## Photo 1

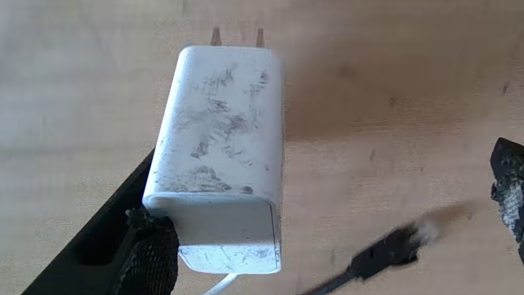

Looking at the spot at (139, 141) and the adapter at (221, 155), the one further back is the spot at (139, 141).
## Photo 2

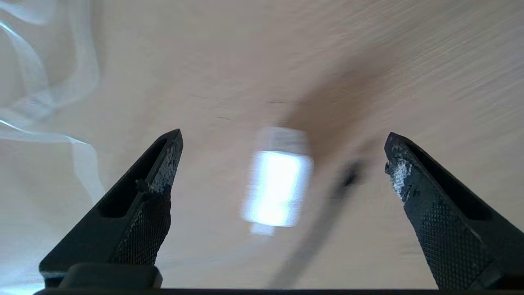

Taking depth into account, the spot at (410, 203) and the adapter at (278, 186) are 0.141 m apart.
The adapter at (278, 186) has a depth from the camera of 0.233 m.
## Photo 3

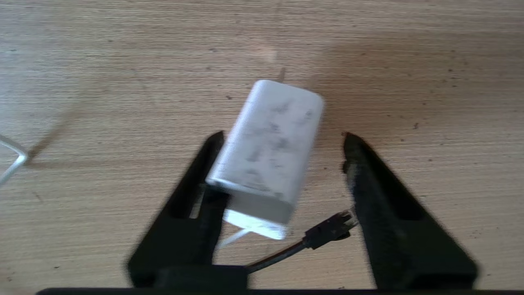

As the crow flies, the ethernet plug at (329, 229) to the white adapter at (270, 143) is 0.106 m.
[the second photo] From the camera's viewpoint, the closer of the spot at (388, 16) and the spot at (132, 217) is the spot at (132, 217).
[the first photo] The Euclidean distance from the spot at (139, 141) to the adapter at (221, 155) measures 0.091 m.
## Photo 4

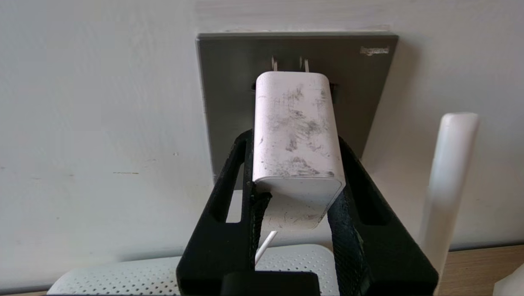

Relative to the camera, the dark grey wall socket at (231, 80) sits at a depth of 0.127 m.
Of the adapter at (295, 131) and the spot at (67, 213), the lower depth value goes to the adapter at (295, 131).
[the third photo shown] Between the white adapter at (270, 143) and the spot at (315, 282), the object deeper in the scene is the spot at (315, 282).
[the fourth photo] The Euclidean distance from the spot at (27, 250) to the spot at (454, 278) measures 0.346 m.
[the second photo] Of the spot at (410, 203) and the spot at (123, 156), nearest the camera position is the spot at (410, 203).
